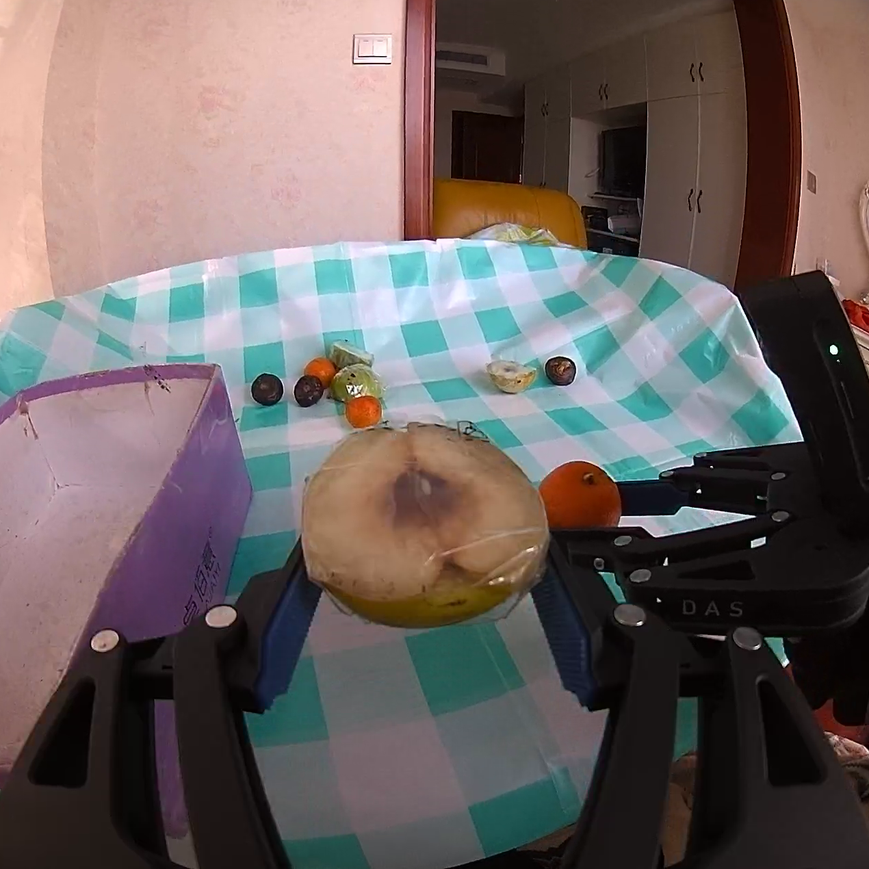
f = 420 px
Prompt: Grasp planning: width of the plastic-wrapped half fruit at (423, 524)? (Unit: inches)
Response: 2 in

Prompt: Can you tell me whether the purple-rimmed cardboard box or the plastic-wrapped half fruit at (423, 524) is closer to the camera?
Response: the plastic-wrapped half fruit

